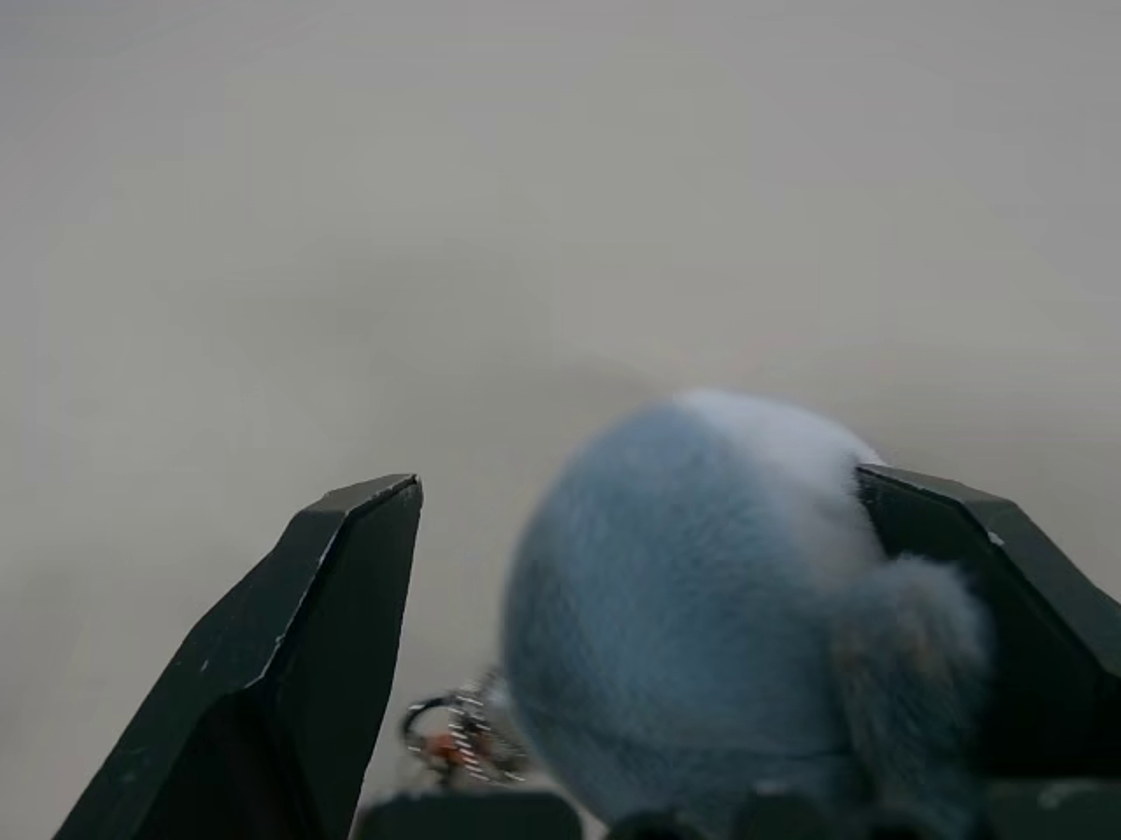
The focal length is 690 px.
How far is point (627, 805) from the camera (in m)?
0.082
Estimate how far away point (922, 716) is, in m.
0.071
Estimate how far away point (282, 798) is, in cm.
6.2
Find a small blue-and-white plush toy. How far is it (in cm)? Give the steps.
Position in the image: (719, 637)
Edges: (507, 591), (991, 646)
Size in pixels = sqrt((991 - 507)^2 + (646 - 591)^2) = 487 px
Actual size: about 6.3 cm
Depth = focal length * actual size / size in pixels = 690 * 6.3 / 487 = 8.9 cm
